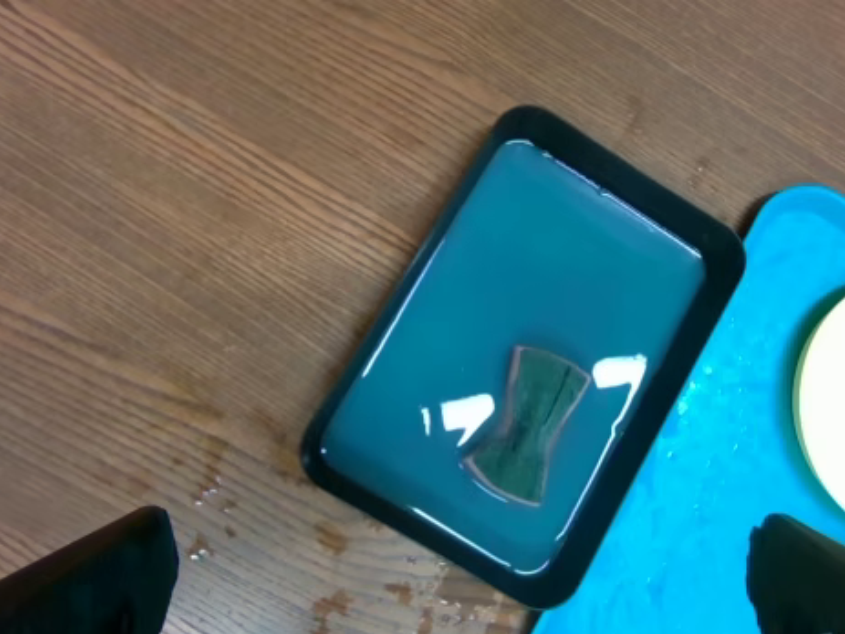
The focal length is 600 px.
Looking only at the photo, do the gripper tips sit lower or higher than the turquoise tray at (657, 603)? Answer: In the photo, the gripper tips appear higher than the turquoise tray at (657, 603).
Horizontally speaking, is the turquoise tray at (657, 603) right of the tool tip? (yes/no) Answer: yes
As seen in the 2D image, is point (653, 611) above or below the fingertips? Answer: In the 2D image, point (653, 611) is below the fingertips.
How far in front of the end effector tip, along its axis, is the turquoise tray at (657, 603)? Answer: Along the tool axis, the turquoise tray at (657, 603) sits beyond the tool tip by 202 millimeters.
